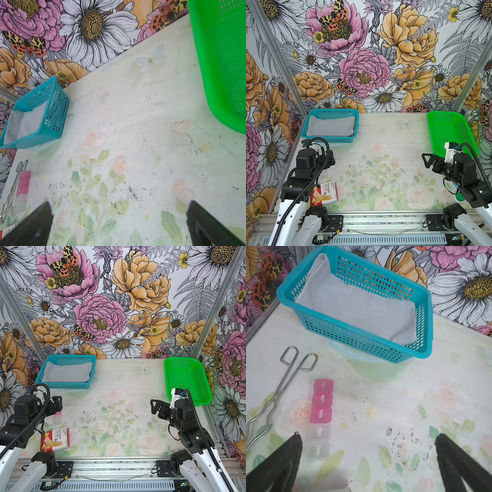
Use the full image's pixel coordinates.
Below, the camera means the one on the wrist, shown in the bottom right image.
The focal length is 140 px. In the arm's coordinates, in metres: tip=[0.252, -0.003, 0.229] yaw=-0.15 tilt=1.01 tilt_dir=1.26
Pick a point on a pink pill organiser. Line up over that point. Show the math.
Pink pill organiser: pixel (321, 401)
Spot straight below the gripper: (341, 448)
Offset right in the image ≈ -0.050 m
Offset up in the image ≈ 0.077 m
Image right, in the arm's axes = (cos(yaw), sin(yaw)) = (cos(-0.15), sin(-0.15)) = (0.989, -0.149)
Image up, in the arm's axes = (-sin(yaw), cos(yaw)) = (0.149, 0.989)
Move = offset right · image right + offset up · image up = -0.050 · (0.989, -0.149) + 0.077 · (0.149, 0.989) = (-0.038, 0.084) m
Target = tip + move = (0.252, -0.003) + (-0.038, 0.084) = (0.214, 0.081) m
Distance to move = √((-0.038)² + 0.084²) = 0.092 m
Lined up before moving (within 0.02 m)? 0.092 ≥ 0.02, so no
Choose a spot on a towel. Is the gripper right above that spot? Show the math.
Towel: pixel (354, 307)
Spot straight below the gripper: (341, 448)
Offset right in the image ≈ 0.001 m
Offset up in the image ≈ 0.325 m
Image right, in the arm's axes = (cos(yaw), sin(yaw)) = (cos(-0.15), sin(-0.15)) = (0.989, -0.149)
Image up, in the arm's axes = (-sin(yaw), cos(yaw)) = (0.149, 0.989)
Move = offset right · image right + offset up · image up = 0.001 · (0.989, -0.149) + 0.325 · (0.149, 0.989) = (0.049, 0.321) m
Target = tip + move = (0.252, -0.003) + (0.049, 0.321) = (0.301, 0.318) m
Distance to move = √(0.049² + 0.321²) = 0.325 m
Lined up (within 0.02 m)? 0.325 ≥ 0.02, so no
